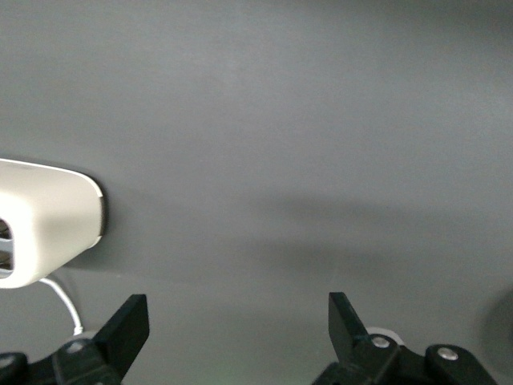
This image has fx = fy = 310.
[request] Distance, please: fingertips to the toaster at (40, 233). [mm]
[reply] 339 mm
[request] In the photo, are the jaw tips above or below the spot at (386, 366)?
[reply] above
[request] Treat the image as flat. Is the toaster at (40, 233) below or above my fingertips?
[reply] above
